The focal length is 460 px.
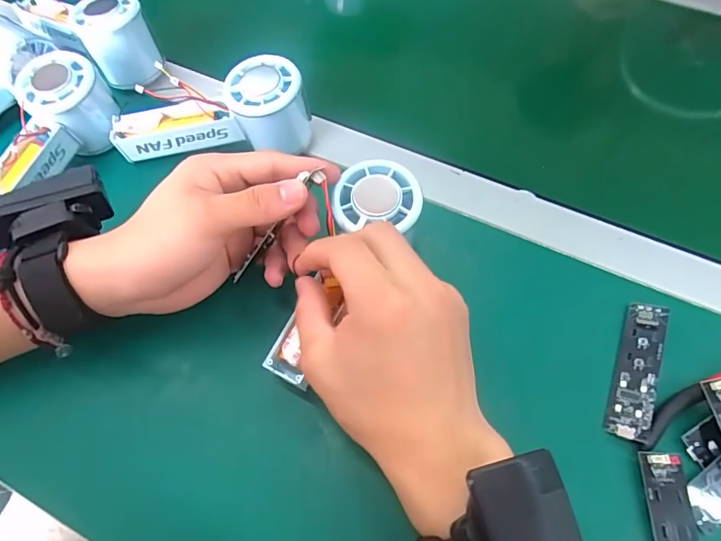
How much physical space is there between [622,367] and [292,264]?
0.22 meters

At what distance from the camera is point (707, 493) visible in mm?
260

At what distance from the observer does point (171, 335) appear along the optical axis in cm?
30.0

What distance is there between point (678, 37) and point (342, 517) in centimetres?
64.0

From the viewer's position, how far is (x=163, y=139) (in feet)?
1.18

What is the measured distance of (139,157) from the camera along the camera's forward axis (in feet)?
1.23

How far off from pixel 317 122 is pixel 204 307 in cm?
19.5

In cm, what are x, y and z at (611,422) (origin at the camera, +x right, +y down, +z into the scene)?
(15.2, 9.2, 28.2)

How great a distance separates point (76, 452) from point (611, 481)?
12.63 inches

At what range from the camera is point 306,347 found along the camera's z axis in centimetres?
23.4

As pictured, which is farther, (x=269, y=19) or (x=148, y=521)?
(x=269, y=19)

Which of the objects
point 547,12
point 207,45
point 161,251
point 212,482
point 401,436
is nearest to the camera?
point 401,436

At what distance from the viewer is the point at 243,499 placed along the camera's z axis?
0.27m

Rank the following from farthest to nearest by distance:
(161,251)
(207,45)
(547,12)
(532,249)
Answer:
(207,45) > (547,12) > (532,249) > (161,251)

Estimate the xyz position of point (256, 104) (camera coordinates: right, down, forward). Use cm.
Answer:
(-7.4, -11.8, 33.0)

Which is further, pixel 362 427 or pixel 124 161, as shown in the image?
pixel 124 161

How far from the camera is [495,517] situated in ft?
0.57

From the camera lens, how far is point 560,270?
1.111 feet

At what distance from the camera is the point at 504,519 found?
172 mm

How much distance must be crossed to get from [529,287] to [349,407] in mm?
184

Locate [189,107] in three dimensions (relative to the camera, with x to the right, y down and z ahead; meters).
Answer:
(-0.133, -0.127, 0.361)

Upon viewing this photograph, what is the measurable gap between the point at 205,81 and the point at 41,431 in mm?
307

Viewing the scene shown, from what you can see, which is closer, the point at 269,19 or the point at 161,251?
the point at 161,251
